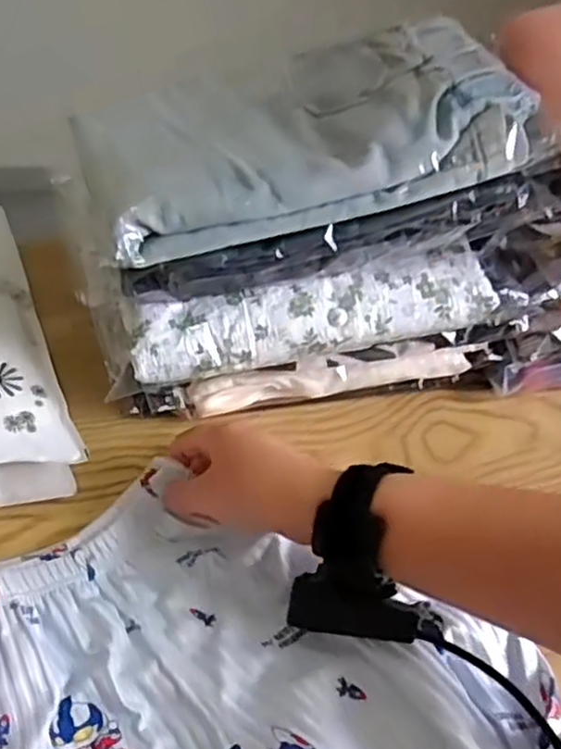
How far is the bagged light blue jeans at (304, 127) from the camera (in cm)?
46.6
